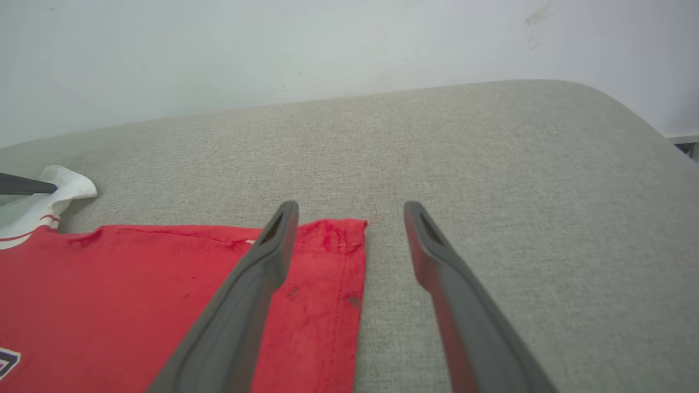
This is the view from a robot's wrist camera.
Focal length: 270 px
I want to know how far the white wall near (328, 49) is from the camera. Reply in plain English.

That's 49.6 cm.

Can the camera see the garment right now?

yes

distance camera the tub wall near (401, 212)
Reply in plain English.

This photo doesn't show any tub wall.

